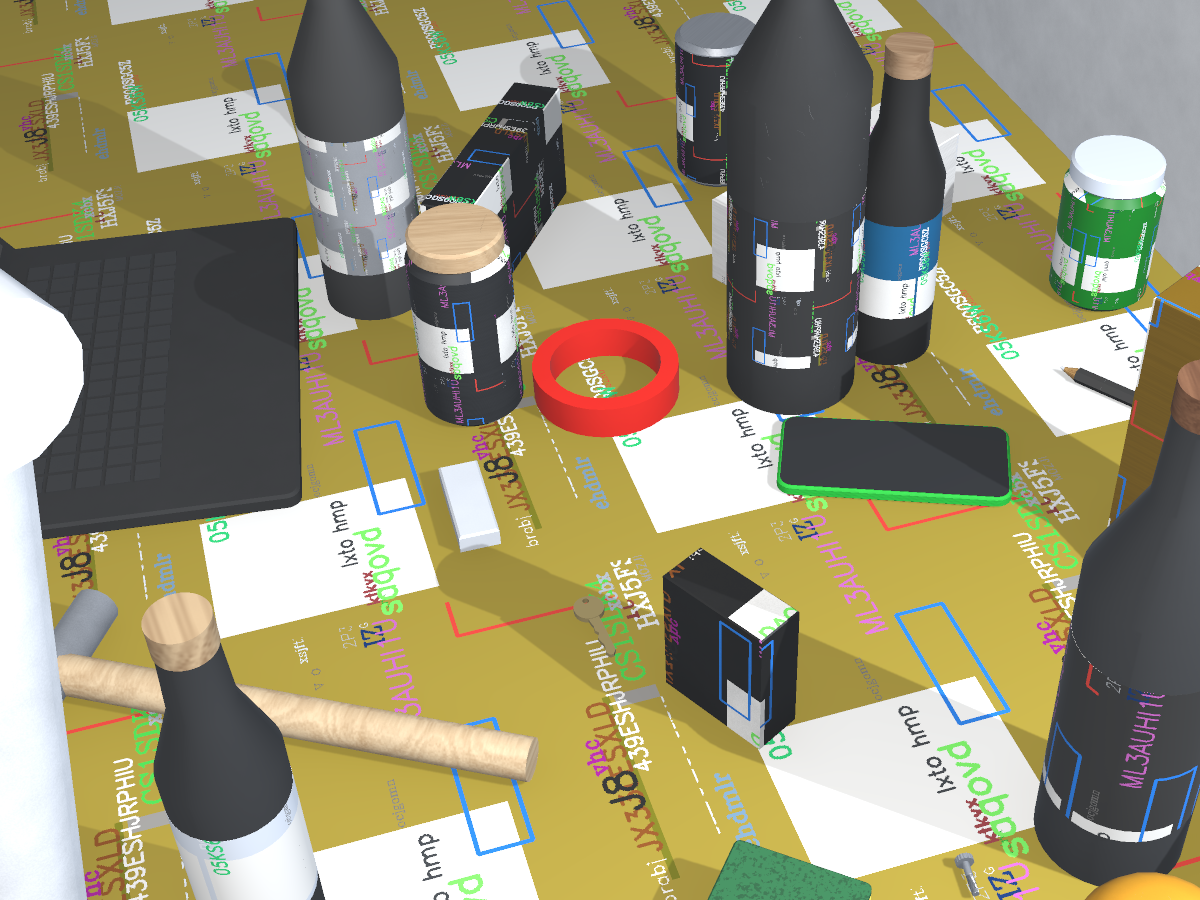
Distance between the can seen at (705, 93) and the phone seen at (895, 461) please
Roughly is fine.
366 millimeters
Give me the depth of the phone seen at (895, 461). Roughly is fine.
1118 millimeters
Of the spot at (1123, 495) and the can seen at (705, 93), which has the smaller depth?
the spot at (1123, 495)
For this image, determine the depth of the spot at (281, 550). Roughly is fine.
1094 millimeters
Say how far the bottle seen at (223, 768) is from the box seen at (731, 647). Roughly is fine.
286 millimeters
For this image, determine the depth of the spot at (838, 311). Roughly is fine.
1123 millimeters
depth from camera for the box seen at (731, 647)
Roughly is fine.
924 millimeters
